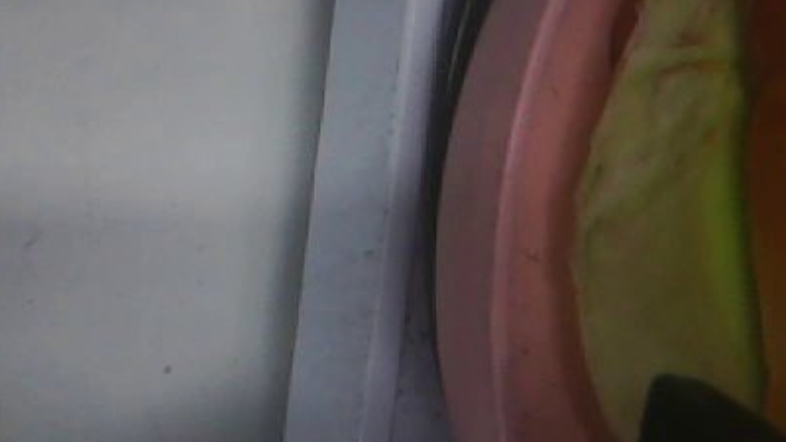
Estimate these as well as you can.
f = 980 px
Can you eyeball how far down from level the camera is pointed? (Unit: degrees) 55°
